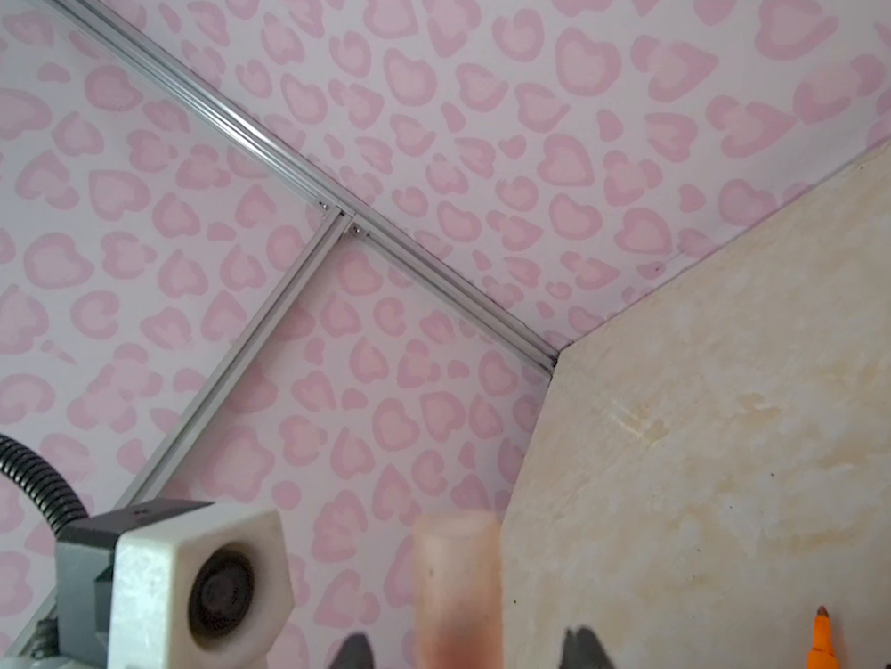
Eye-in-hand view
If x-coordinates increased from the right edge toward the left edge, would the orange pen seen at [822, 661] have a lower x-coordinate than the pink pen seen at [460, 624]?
yes

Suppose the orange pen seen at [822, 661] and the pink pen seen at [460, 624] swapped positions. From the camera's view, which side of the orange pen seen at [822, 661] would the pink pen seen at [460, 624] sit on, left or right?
right

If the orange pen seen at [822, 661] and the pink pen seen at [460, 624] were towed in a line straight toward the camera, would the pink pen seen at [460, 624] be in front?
yes

